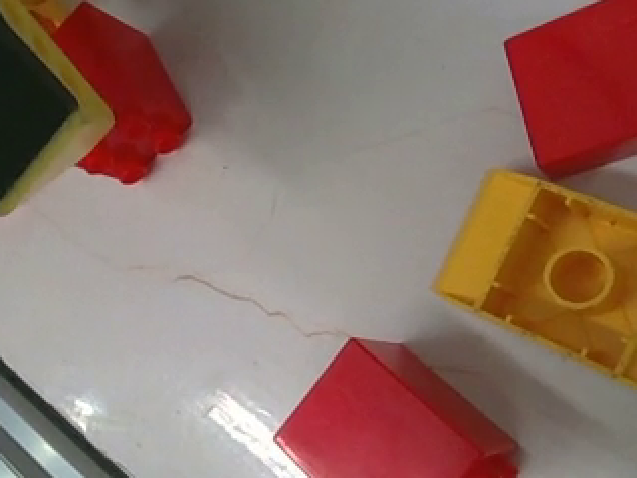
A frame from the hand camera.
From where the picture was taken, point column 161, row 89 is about 24.3 cm away.
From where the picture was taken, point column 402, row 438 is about 17.2 cm away.
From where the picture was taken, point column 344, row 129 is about 22.5 cm away.
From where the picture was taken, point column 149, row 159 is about 25.0 cm away.
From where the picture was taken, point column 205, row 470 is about 22.8 cm away.
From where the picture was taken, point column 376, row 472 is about 17.3 cm away.
